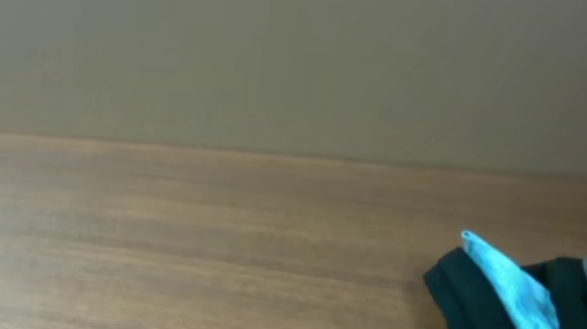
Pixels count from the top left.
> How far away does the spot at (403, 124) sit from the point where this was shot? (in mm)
611 mm
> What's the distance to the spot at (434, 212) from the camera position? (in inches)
20.9 in
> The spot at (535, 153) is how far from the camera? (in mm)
603 mm
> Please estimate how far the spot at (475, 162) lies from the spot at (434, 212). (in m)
0.118 m
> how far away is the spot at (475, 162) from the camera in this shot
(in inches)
24.3 in
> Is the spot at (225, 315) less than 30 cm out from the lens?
nope
